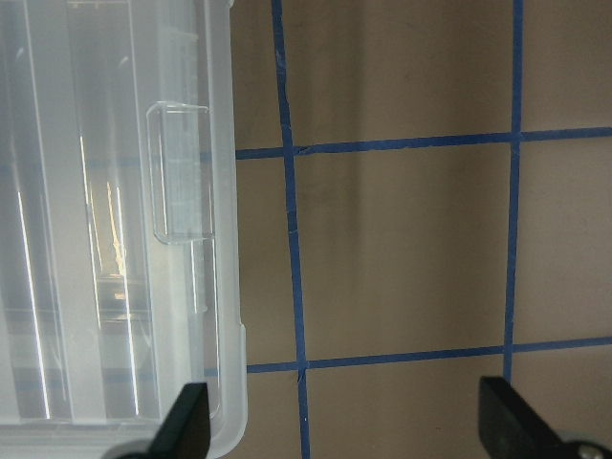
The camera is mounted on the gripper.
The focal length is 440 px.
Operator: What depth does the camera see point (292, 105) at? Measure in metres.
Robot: 0.44 m.
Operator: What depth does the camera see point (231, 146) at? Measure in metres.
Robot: 0.29 m.
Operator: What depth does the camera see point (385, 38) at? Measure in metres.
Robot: 0.44 m.
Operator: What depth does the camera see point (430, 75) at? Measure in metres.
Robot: 0.44 m.
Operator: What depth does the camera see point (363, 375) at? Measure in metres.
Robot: 0.51 m.
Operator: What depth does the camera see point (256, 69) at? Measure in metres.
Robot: 0.43 m.
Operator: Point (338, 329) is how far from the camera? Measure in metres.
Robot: 0.49 m.
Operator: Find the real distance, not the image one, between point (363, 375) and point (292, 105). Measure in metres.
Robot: 0.31 m.
